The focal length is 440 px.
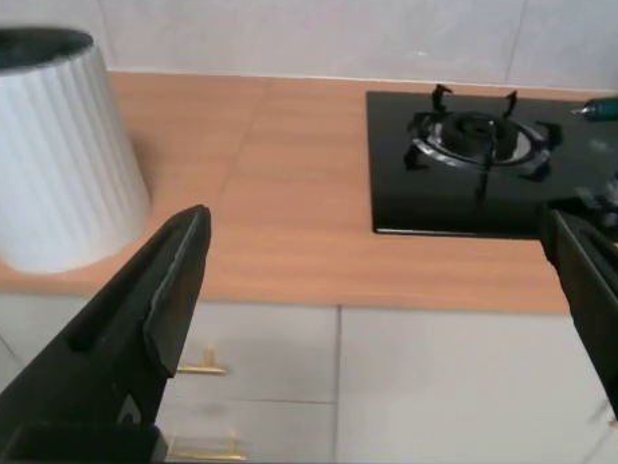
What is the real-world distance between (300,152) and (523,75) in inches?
20.48

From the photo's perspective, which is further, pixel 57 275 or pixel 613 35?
pixel 613 35

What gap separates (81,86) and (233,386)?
39.8cm

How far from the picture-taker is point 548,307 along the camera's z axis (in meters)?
0.435

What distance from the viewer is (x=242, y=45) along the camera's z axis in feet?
2.758

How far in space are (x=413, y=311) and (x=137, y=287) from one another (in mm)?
392

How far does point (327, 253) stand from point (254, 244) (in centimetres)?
8.2

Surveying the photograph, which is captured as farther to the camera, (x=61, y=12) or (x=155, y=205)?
(x=61, y=12)

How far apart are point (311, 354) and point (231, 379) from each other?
0.126 meters

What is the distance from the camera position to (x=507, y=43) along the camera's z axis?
0.795 m

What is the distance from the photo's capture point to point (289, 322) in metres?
0.481

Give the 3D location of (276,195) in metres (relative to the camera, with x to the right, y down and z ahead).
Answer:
(-0.040, -0.045, 0.557)

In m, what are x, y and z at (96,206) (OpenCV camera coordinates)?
(-0.217, -0.026, 0.468)

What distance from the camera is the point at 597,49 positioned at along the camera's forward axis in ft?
2.585

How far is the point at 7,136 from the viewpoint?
38.1 centimetres

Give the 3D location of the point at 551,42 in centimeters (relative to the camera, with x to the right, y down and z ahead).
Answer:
(45.7, -35.7, 78.7)

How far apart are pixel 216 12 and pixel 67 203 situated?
20.59 inches

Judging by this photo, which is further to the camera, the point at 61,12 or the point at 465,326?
the point at 61,12

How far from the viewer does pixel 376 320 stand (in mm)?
470

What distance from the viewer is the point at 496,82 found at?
0.845m

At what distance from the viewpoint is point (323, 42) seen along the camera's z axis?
822mm
